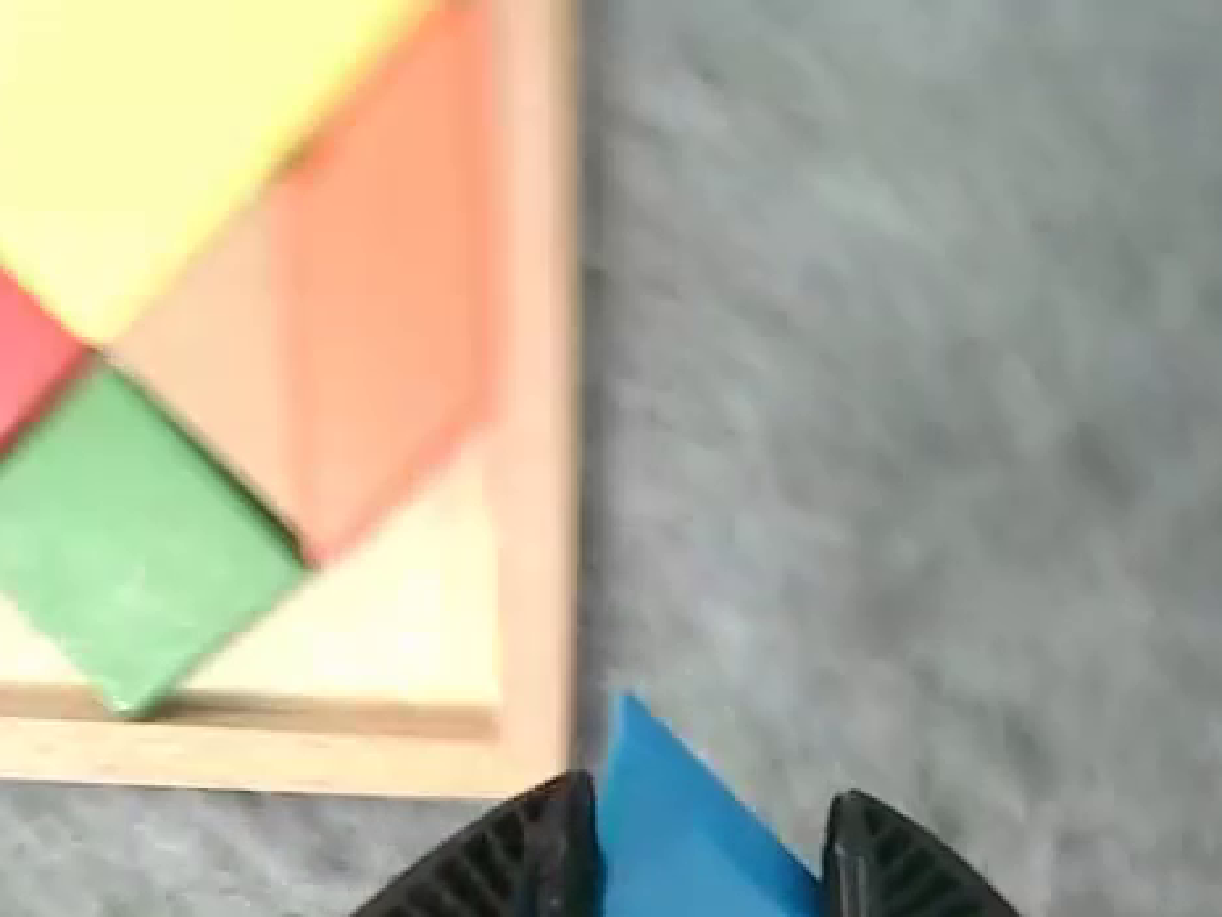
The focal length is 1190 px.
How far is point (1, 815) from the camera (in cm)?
19.2
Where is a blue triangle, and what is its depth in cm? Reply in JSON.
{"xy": [712, 910], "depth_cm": 13.1}
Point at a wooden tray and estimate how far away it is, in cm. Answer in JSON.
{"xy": [414, 673], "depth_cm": 18.2}
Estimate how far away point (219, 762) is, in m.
0.184
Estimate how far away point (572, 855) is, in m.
0.122
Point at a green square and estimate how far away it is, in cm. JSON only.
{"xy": [127, 546], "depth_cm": 17.2}
